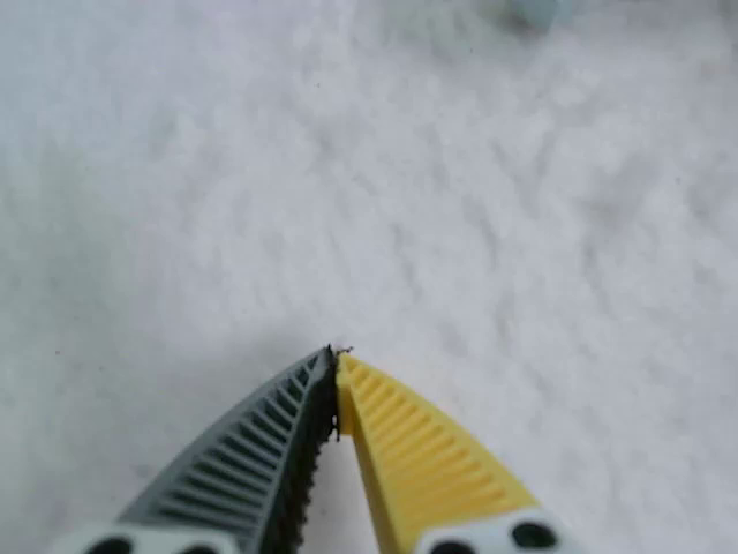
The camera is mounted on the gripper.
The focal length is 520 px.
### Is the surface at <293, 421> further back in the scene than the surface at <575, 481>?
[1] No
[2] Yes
1

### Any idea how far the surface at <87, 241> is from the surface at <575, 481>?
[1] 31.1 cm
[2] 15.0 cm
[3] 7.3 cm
2

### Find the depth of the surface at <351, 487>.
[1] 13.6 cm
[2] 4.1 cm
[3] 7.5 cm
1

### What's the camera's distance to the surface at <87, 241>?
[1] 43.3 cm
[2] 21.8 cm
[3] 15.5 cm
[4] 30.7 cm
3

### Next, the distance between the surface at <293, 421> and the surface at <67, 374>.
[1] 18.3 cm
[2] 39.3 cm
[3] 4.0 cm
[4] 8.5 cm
4

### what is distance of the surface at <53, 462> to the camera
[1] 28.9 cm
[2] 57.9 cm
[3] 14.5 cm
3

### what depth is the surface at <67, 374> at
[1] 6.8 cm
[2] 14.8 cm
2

